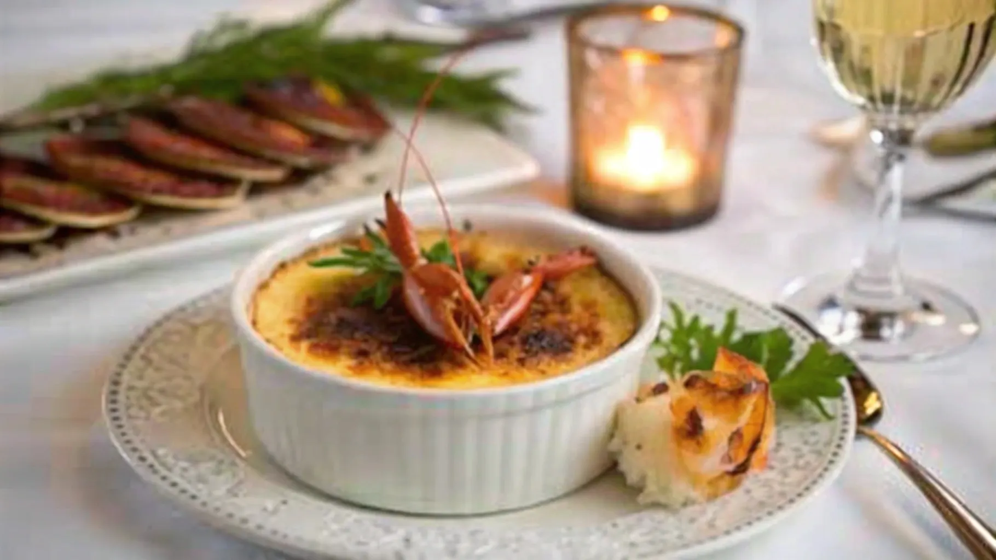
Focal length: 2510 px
The sliced red food on platter near (137, 176) and the lit candle: which is the larger item? -> The sliced red food on platter.
Across, is the whole shrimp garnish near (448, 284) bigger than 100 millimeters? -> No.
Let's figure out how wide the white fluted ramekin is. -> 109 millimeters.
Which is the more faraway one, the white fluted ramekin or the lit candle? -> The lit candle.
